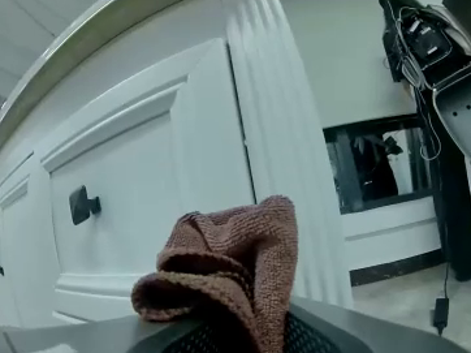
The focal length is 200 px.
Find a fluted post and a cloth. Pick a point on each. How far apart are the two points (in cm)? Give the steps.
Fluted post: pixel (282, 130), depth ≈ 12.2 cm
Cloth: pixel (230, 300), depth ≈ 7.0 cm
Difference in the image plane ≈ 8.7 cm
Depth difference = 12.2 − 7.0 = 5.2 cm
Distance = √(difference in the image plane² + depth difference²) = √(8.7² + 5.2²) = 10.1 cm
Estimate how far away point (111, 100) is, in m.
0.14
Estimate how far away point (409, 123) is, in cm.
121.0
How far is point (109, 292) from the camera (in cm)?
14.3
